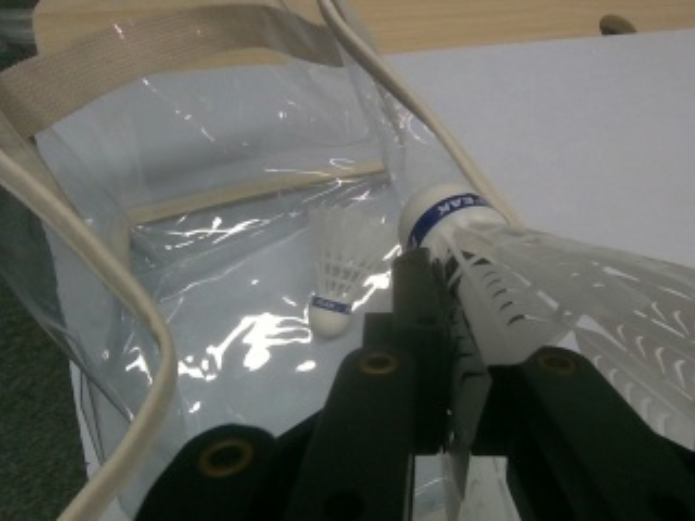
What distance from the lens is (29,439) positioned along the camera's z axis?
89.5cm

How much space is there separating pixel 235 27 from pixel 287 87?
12.7 cm

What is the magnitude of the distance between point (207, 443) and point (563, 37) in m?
0.541

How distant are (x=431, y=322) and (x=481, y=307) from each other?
0.015 meters

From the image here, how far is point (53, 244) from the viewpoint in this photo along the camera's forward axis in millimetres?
313

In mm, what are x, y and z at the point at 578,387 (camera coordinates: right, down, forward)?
(33, 18, 64)

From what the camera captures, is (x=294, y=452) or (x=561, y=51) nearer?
(x=294, y=452)

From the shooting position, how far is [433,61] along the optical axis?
403mm

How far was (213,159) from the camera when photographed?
0.343 m

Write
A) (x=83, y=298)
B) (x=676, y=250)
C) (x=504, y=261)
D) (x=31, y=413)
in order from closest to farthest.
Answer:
(x=504, y=261)
(x=83, y=298)
(x=676, y=250)
(x=31, y=413)

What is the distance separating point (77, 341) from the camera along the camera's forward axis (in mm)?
293

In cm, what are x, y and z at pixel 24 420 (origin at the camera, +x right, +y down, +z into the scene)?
(-57.8, 28.8, 90.3)

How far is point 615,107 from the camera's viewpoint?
1.396 ft

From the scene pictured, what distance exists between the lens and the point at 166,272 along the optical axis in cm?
31.1

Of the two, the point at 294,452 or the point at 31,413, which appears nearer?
the point at 294,452

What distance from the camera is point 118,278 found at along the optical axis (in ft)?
0.436

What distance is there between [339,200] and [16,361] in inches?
34.27
